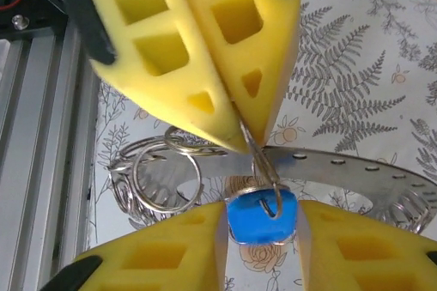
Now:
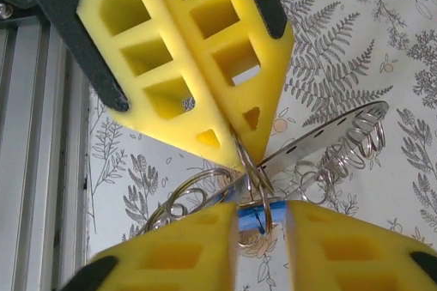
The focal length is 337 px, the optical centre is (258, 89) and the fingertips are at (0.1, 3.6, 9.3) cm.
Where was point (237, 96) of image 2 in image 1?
[236, 55]
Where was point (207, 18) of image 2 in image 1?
out of view
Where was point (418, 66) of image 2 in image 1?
[431, 77]
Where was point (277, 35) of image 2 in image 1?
out of view
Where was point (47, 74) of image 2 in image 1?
[58, 82]
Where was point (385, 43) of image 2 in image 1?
[396, 54]
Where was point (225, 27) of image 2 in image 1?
out of view
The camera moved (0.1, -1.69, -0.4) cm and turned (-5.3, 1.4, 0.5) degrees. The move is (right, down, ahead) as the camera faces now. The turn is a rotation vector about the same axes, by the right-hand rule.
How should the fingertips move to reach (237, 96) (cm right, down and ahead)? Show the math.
Match in image 1: (236, 55)
Lens distortion: small
Corrected for the turn = (236, 55) rotated by (5.3, -1.4, -0.5) degrees = (227, 23)
Shift in y = 23 - 96 = -73 px
Pixels from centre = 23 - 89 = -66 px
Depth = (focal length · move down - pixels from centre · move ahead) / shift = (337 · (-1.69) - (-66) · (-0.4)) / (-73) = (-569.53 - 26.4) / (-73) = -595.93 / (-73) = 8.2 cm
Right of the camera = (x - centre x) · depth / focal length = (237 - 258) · 8.2 / 337 = -0.5 cm
Down from the camera = (y - centre y) · depth / focal length = (96 - 89) · 8.2 / 337 = 0.2 cm
From the fingertips = (right, down, depth) - fingertips = (-0.5, 0.2, 8.2) - (0.1, 3.6, 9.3) = (-0.6, -3.4, -1.1) cm
Between the fingers? no
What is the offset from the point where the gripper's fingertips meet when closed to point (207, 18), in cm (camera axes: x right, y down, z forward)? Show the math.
Match in image 1: out of view, so can't triangulate
Depth ≈ 8.6 cm
Right of the camera = (x - centre x) · depth / focal length = (207 - 258) · 8.6 / 337 = -1.3 cm
Down from the camera = (y - centre y) · depth / focal length = (18 - 89) · 8.6 / 337 = -1.8 cm
From the fingertips = (right, down, depth) - fingertips = (-1.3, -1.8, 8.6) - (0.1, 3.6, 9.3) = (-1.4, -5.4, -0.7) cm
Between the fingers? no
